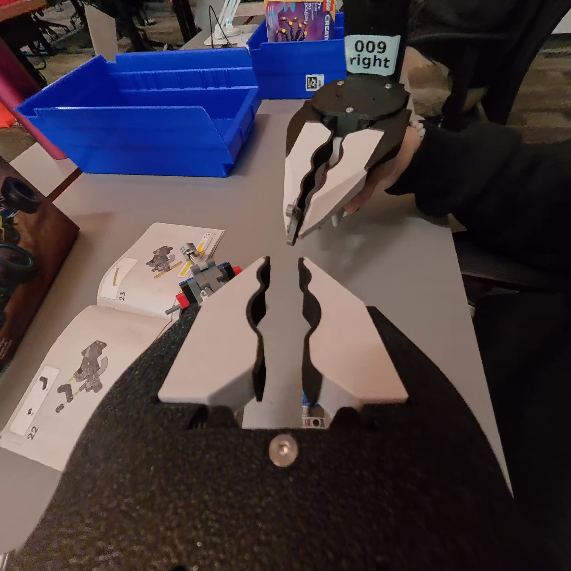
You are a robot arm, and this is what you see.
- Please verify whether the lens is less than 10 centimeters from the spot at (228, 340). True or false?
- True.
